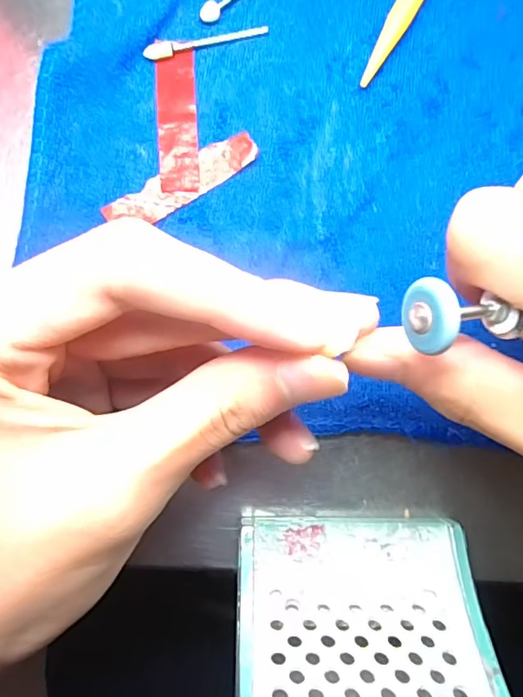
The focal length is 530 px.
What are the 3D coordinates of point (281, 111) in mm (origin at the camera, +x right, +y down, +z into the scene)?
(8, -88, 196)

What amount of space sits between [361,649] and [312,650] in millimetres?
14

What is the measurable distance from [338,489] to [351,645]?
48mm

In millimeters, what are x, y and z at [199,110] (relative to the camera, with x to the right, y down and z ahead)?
(-23, -87, 194)

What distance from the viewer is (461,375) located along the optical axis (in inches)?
4.53

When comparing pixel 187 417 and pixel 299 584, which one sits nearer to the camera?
pixel 187 417

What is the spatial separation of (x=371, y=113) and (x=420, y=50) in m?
0.03

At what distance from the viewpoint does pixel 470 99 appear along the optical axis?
200 mm

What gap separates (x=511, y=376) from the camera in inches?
4.46

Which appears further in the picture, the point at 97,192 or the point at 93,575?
the point at 97,192

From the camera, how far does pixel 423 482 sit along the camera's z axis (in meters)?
0.19

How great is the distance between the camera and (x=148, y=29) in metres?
0.19

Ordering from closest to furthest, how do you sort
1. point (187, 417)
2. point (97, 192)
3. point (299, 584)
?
point (187, 417), point (299, 584), point (97, 192)

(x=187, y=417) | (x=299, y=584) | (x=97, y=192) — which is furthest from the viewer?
(x=97, y=192)

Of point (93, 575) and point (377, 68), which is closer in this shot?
point (93, 575)

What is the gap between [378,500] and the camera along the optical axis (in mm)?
185

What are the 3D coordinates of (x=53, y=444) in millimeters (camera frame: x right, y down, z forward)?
(-46, 21, 117)

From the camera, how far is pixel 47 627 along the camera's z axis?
126 mm

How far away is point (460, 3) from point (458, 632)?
225mm

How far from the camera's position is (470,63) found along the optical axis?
202mm

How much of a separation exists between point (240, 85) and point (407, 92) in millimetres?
63

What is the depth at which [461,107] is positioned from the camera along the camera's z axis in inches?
7.84
